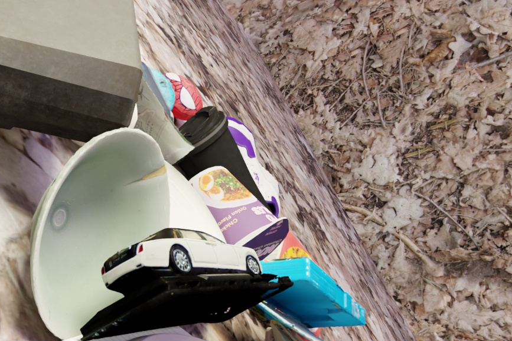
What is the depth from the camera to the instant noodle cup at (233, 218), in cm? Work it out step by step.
Edges: (192, 177), (277, 247)
Real span across the line of sight ~ 14.8 cm
Span in pixels = sqrt((277 - 192)**2 + (247 - 177)**2) = 110 px
Focal length ~ 540 px
Distance from the camera = focal length * real span / span in pixels = 540 * 14.8 / 110 = 72.7 cm
